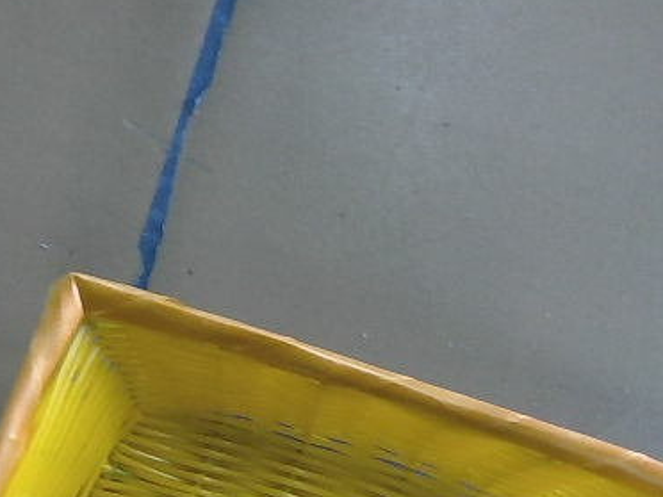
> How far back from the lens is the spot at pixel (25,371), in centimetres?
Roughly 28.1 centimetres
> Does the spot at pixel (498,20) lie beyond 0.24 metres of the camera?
Yes
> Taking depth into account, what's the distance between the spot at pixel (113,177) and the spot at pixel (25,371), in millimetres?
Roughly 121 millimetres
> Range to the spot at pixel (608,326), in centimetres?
Roughly 38.5 centimetres
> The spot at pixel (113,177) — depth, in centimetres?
Roughly 37.5 centimetres
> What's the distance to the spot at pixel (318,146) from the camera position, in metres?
Roughly 0.390 metres
